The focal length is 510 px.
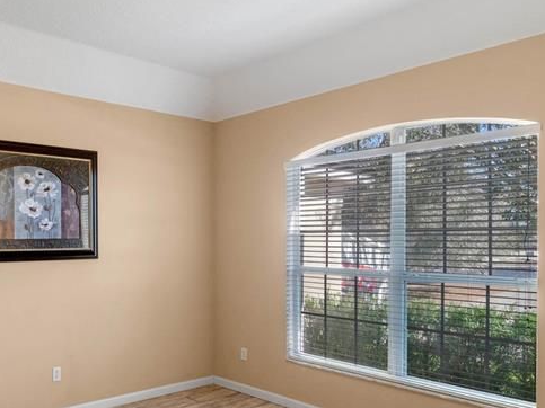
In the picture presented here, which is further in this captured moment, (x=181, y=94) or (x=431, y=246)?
(x=181, y=94)

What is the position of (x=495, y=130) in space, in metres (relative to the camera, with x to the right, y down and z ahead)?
(1.28, -0.43, 3.49)

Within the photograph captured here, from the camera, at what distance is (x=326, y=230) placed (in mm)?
4279

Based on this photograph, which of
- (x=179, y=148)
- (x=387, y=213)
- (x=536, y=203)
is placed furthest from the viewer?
(x=179, y=148)

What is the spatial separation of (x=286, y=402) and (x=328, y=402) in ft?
1.37

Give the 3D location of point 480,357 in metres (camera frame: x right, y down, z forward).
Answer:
(1.25, 0.98, 3.53)

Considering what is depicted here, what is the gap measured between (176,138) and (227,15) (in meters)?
1.49

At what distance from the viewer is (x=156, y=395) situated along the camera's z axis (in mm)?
4331

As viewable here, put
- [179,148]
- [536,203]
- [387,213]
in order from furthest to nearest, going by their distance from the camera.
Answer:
1. [179,148]
2. [387,213]
3. [536,203]

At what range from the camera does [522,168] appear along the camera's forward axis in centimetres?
342

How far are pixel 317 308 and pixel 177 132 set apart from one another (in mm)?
1982

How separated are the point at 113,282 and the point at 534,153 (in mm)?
3012

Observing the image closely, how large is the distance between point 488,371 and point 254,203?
217 cm

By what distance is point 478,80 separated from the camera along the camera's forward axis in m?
3.51

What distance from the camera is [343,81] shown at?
4094mm

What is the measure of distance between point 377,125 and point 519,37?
944 millimetres

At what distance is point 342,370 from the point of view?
159 inches

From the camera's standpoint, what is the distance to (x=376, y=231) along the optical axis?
4006 mm

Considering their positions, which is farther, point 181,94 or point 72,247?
point 181,94

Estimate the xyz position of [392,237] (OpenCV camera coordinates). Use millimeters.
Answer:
(801, 248, 3909)

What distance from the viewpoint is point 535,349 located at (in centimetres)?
332

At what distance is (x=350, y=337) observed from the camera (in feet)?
13.5
